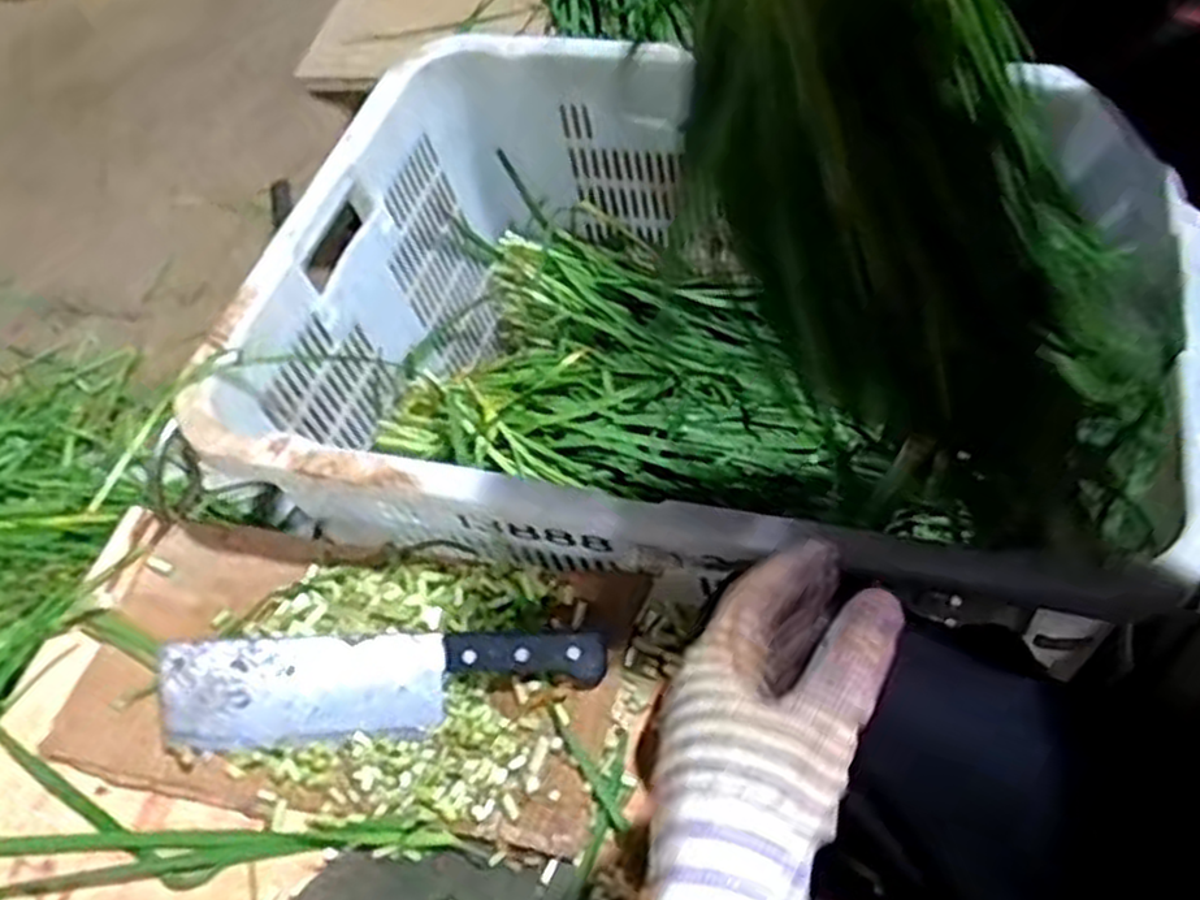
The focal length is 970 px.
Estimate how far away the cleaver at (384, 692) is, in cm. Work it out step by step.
Edge pixels: (158, 692), (604, 678)
Physical span ≈ 27.9 cm
Span in the image = √((604 - 158)² + (692 - 678)²) = 446 px
Depth = focal length × physical span / span in the image = 970 × 27.9 / 446 = 60.7 cm
